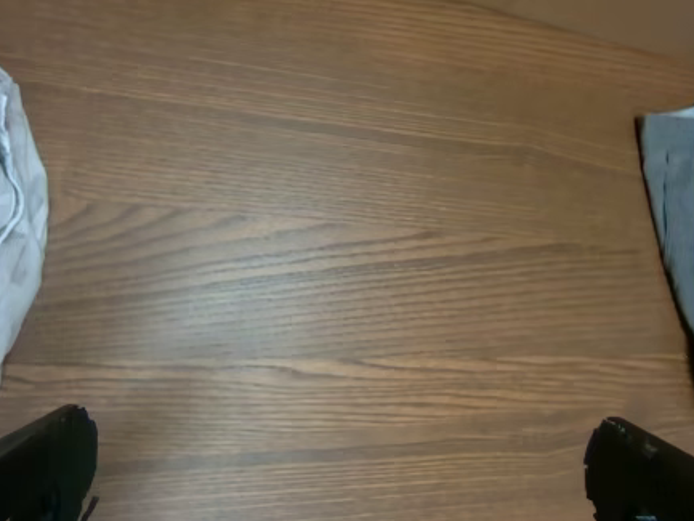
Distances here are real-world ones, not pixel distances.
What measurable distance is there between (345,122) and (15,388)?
0.34 meters

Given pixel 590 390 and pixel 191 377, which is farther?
pixel 590 390

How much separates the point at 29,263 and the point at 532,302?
0.45 meters

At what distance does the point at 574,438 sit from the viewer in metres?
0.53

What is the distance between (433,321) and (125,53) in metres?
0.35

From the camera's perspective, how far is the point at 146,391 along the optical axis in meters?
0.40

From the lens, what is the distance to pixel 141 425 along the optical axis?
1.281 feet

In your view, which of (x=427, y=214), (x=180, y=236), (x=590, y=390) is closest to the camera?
(x=180, y=236)

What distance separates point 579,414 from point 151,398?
41.5cm

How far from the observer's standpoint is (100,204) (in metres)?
0.40

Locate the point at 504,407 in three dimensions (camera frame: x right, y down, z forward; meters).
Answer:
(0.152, 0.142, 0.505)

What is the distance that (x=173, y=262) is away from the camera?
415 mm

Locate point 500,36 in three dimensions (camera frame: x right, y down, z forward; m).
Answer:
(0.171, -0.249, 0.572)

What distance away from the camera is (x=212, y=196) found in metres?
0.43

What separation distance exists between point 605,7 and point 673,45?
14.8 cm

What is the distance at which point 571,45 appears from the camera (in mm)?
608

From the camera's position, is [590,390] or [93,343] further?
[590,390]

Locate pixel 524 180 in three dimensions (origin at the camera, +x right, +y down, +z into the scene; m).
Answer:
(0.190, -0.086, 0.554)

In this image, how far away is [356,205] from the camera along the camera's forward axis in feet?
1.57

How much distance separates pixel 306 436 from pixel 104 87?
12.96 inches

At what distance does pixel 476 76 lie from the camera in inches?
21.69

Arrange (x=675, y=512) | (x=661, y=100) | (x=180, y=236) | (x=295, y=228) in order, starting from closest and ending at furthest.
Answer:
1. (x=675, y=512)
2. (x=180, y=236)
3. (x=295, y=228)
4. (x=661, y=100)

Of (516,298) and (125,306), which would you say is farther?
(516,298)
